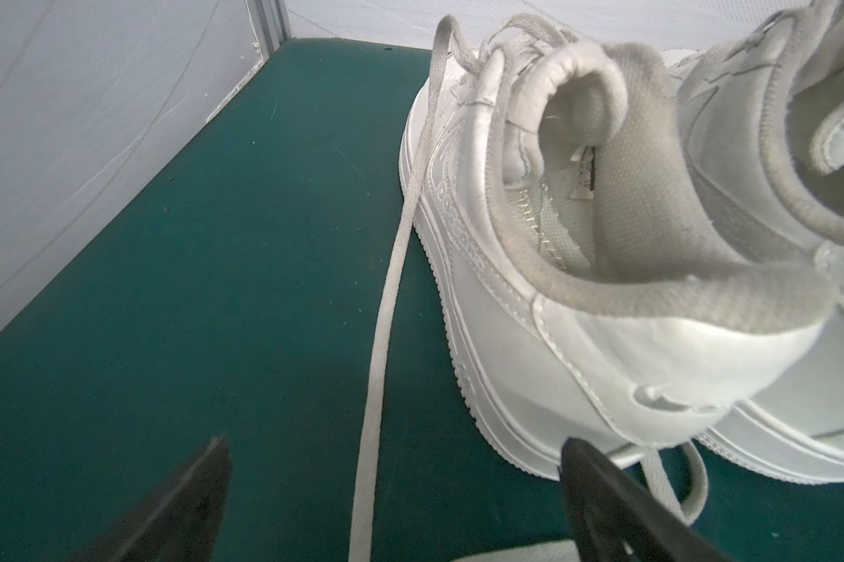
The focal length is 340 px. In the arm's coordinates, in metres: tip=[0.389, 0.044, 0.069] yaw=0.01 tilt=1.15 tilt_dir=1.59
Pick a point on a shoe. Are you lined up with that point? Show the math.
Shoe: at (781, 96)
Spot straight below the gripper: (401, 494)
Error right in the image ≈ 0.132 m
Error up in the image ≈ 0.095 m
Image right, in the arm's axes = (cos(yaw), sin(yaw)) = (cos(0.01), sin(0.01)) = (1.000, 0.010)
Image up, in the arm's axes = (-sin(yaw), cos(yaw)) = (-0.010, 1.000)
Move = error right * image right + error up * image up = 0.132 * (1.000, 0.010) + 0.095 * (-0.010, 1.000) = (0.131, 0.096) m
Target = tip + move = (0.389, 0.044) + (0.131, 0.096) = (0.520, 0.140) m
Distance to move = sqrt(0.131^2 + 0.096^2) = 0.162 m
Lined up (within 0.02 m)? 0.162 >= 0.02, so no
